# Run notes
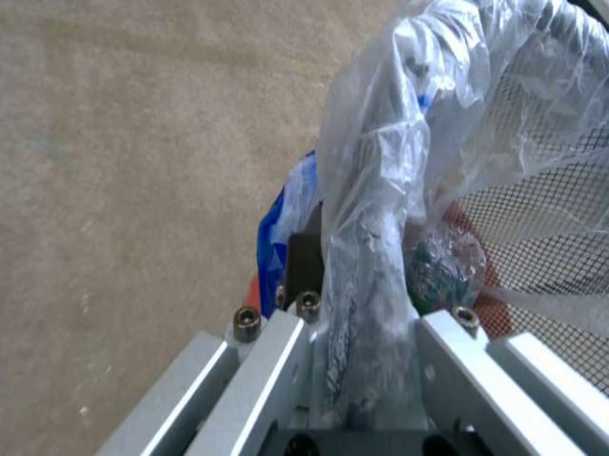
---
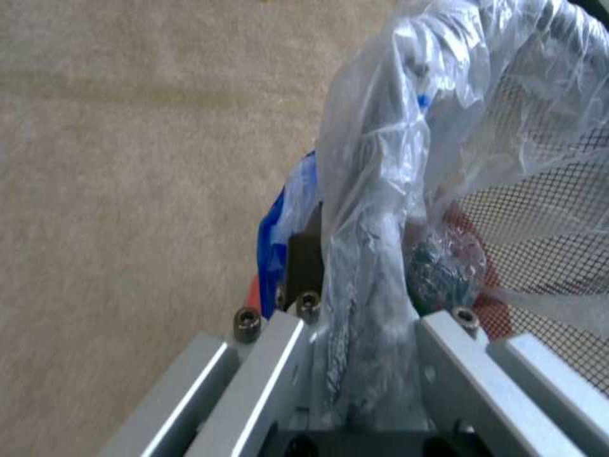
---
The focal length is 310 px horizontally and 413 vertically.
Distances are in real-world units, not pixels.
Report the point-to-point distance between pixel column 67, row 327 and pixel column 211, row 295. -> Somewhere around 17.5 centimeters.
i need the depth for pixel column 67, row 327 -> 37.0 centimeters or so.
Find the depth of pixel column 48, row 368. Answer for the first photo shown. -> 35.7 centimeters, roughly.
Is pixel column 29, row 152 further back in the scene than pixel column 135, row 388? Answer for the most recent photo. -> yes
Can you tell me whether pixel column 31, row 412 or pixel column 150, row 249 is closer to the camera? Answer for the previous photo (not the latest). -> Pixel column 31, row 412 is nearer.
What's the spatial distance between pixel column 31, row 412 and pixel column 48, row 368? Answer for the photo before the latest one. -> 3.5 centimeters
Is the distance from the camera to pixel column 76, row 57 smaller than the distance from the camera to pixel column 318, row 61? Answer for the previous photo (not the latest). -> yes
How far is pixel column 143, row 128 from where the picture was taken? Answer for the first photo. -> It's 54.0 centimeters away.
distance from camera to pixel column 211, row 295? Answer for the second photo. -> It's roughly 46.4 centimeters from the lens.
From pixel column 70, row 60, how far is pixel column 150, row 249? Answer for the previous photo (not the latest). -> Close to 31.0 centimeters.
